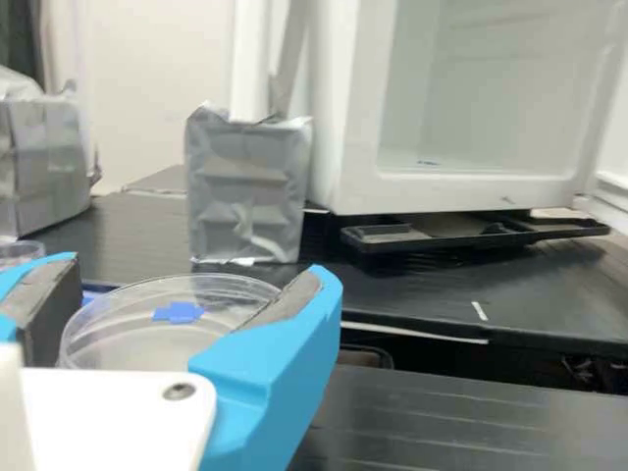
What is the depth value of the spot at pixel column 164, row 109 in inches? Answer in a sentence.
The range from the camera to the spot at pixel column 164, row 109 is 46.1 in.
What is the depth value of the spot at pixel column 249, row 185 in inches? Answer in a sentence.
The range from the camera to the spot at pixel column 249, row 185 is 13.1 in.
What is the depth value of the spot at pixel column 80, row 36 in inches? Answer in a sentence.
The range from the camera to the spot at pixel column 80, row 36 is 12.8 in.
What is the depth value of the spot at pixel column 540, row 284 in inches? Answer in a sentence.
The range from the camera to the spot at pixel column 540, row 284 is 13.8 in.
